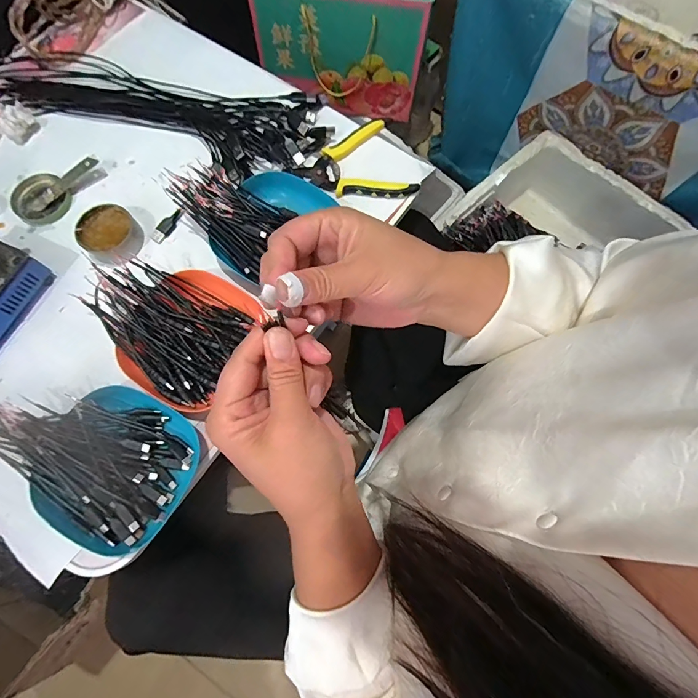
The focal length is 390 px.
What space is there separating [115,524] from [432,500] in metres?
0.291

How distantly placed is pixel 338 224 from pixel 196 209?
0.857ft

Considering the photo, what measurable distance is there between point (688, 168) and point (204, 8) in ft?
3.215

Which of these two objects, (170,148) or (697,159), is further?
(697,159)

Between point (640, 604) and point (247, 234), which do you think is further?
point (247, 234)

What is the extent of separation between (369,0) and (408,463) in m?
0.765

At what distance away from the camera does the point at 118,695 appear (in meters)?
0.751

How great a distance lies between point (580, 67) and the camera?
0.621 m

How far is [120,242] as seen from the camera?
0.440 m

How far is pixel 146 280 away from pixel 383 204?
29.1 cm

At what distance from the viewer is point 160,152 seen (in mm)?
502

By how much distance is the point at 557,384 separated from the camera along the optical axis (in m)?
0.259

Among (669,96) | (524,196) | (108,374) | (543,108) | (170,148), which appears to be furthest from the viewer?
(524,196)

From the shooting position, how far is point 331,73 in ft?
2.584

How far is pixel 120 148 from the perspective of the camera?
501mm

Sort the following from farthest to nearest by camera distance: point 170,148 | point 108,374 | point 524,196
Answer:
point 524,196
point 170,148
point 108,374

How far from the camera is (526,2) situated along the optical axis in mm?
599

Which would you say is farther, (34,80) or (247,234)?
(34,80)

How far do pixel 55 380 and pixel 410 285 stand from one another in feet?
1.322

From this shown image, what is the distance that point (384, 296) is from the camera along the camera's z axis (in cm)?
24.0

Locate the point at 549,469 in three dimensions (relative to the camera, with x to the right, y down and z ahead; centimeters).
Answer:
(11.9, 7.1, 22.9)

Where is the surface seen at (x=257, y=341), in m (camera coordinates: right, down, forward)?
(-0.053, -0.004, 0.224)

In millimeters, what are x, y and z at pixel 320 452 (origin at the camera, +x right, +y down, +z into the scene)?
(-16, 59, 221)
